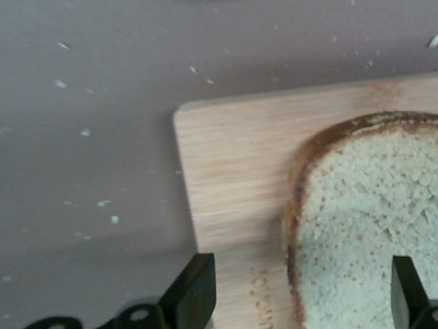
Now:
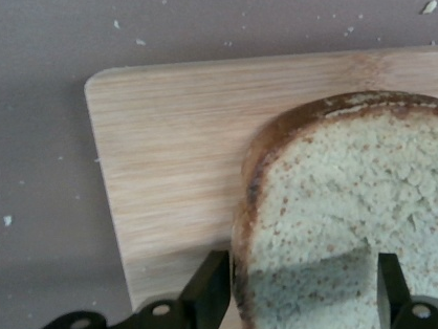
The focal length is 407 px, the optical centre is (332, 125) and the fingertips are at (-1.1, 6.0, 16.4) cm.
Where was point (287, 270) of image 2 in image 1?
[326, 255]
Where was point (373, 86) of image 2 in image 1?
[389, 108]
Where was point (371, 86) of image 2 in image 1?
[388, 108]
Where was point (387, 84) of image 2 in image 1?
[400, 105]
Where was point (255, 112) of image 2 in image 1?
[298, 132]
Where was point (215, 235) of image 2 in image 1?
[268, 228]
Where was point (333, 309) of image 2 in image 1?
[364, 288]
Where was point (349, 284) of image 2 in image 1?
[376, 267]
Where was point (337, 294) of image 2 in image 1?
[367, 275]
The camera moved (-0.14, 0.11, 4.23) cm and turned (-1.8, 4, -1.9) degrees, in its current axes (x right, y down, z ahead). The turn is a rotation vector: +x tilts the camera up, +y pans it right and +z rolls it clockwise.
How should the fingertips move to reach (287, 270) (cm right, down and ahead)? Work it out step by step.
In image 1: (326, 255)
Lens distortion: small
With the camera's turn undone = (326, 255) rotated by (1.8, -4, 1.9) degrees = (294, 241)
Disparity in y = 241 - 270 = -29 px
Pixels from centre = 241 - 125 = 116 px
Depth = (focal length * move down - pixels from centre * move ahead) / disparity = (407 * 0.11 - 116 * 4.23) / (-29) = (44.77 - 490.68) / (-29) = -445.91 / (-29) = 15.4 cm
Right of the camera = (x - centre x) * depth / focal length = (287 - 332) * 15.4 / 407 = -1.7 cm
Down from the camera = (y - centre y) * depth / focal length = (270 - 125) * 15.4 / 407 = 5.5 cm
From the fingertips = (right, down, depth) - fingertips = (-1.7, 5.5, 15.4) - (-1.1, 6.0, 16.4) = (-0.6, -0.5, -1.0) cm
Between the fingers? yes
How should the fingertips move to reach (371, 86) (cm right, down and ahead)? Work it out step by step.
In image 1: (388, 108)
Lens distortion: small
With the camera's turn undone = (388, 108) rotated by (1.8, -4, 1.9) degrees = (360, 97)
Disparity in x = 360 - 371 = -11 px
Pixels from centre = 360 - 332 = 28 px
Depth = (focal length * move right - pixels from centre * move ahead) / disparity = (407 * (-0.14) - 28 * 4.23) / (-11) = (-56.98 - 118.44) / (-11) = -175.42 / (-11) = 15.9 cm
Right of the camera = (x - centre x) * depth / focal length = (371 - 332) * 15.9 / 407 = 1.5 cm
Down from the camera = (y - centre y) * depth / focal length = (86 - 125) * 15.9 / 407 = -1.5 cm
From the fingertips = (right, down, depth) - fingertips = (1.5, -1.5, 15.9) - (-1.1, 6.0, 16.4) = (2.6, -7.5, -0.5) cm
Between the fingers? no
